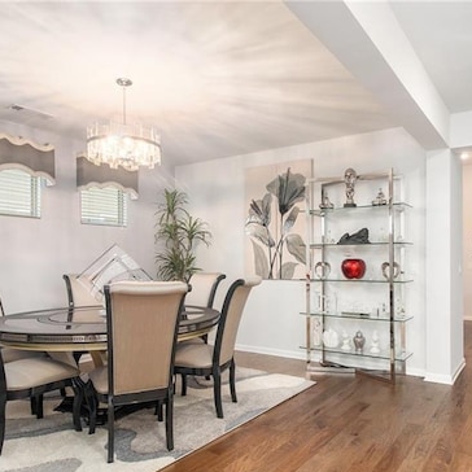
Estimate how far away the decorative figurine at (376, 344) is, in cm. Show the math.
Opposite edges: (375, 330), (375, 354)
Physical size ≈ 26.6 cm
Size in the image = 354 - 330 = 24 px
Focal length ≈ 430 px
Distance from the camera = focal length · physical size / size in the image = 430 · 26.6 / 24 = 476.6 cm
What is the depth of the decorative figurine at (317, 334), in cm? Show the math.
Opposite edges: (317, 319), (317, 346)
Physical size ≈ 32.3 cm
Size in the image = 346 - 319 = 27 px
Distance from the camera = focal length · physical size / size in the image = 430 · 32.3 / 27 = 514.4 cm
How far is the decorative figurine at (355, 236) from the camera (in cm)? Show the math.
Opposite edges: (337, 242), (369, 241)
Physical size ≈ 34.7 cm
Size in the image = √((369 - 337)² + (242 - 241)²) = 32 px
Distance from the camera = focal length · physical size / size in the image = 430 · 34.7 / 32 = 466.3 cm
